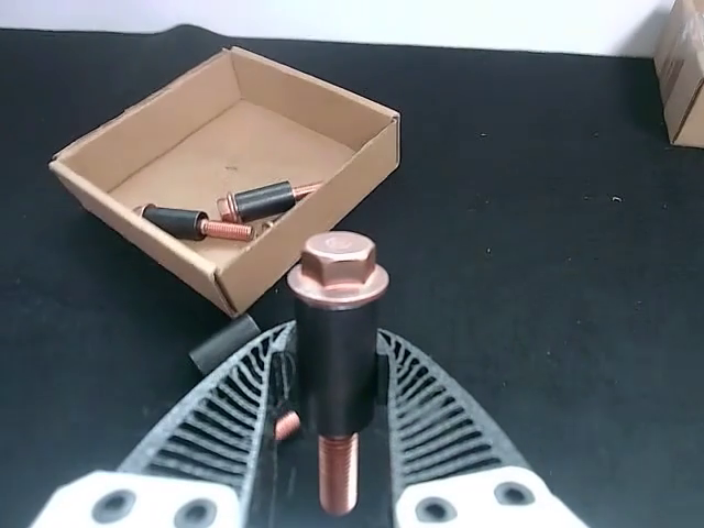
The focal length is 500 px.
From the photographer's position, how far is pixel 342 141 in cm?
36.2

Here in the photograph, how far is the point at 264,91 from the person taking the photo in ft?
1.268

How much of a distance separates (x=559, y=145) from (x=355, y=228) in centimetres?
16.0

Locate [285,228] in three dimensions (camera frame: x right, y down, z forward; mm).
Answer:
(-34, -16, 275)

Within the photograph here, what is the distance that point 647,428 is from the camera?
8.90 inches

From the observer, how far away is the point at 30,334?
0.968 feet

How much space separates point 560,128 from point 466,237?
13.0cm

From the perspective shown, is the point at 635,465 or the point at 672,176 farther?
the point at 672,176

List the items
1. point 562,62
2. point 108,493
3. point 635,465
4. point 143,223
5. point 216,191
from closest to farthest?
1. point 108,493
2. point 635,465
3. point 143,223
4. point 216,191
5. point 562,62

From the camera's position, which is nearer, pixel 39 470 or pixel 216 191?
pixel 39 470

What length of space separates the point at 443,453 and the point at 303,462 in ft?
0.526

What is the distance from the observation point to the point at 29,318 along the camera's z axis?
303mm

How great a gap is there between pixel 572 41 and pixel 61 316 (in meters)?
0.435

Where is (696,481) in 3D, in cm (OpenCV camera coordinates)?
(14.8, 9.5, 21.0)

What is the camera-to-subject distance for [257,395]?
105 millimetres

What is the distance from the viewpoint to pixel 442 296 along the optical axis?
28.3cm

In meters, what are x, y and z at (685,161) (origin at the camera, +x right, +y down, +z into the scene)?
(0.225, -0.063, 0.332)

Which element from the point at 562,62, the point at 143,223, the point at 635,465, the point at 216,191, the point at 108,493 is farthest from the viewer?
the point at 562,62

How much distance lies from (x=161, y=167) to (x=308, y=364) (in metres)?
0.294

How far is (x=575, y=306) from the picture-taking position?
0.889 feet

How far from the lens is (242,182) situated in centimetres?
34.9

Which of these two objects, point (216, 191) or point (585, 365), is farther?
point (216, 191)

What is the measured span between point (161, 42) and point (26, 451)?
1.281ft
